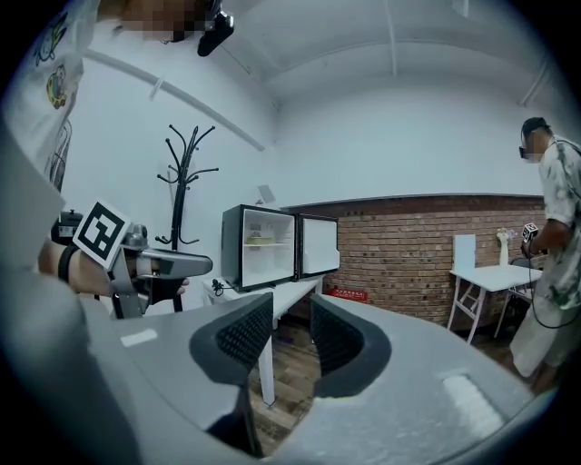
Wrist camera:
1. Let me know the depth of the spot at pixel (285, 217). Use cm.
approx. 91.6 cm
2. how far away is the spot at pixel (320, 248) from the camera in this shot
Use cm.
approx. 99.6 cm
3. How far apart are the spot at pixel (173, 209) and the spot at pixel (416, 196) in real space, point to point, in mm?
approx. 1715 mm
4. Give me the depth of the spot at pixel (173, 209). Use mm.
approx. 579 mm
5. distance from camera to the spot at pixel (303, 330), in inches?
approx. 52.0 in
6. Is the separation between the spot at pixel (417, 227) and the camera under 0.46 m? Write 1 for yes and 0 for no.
0
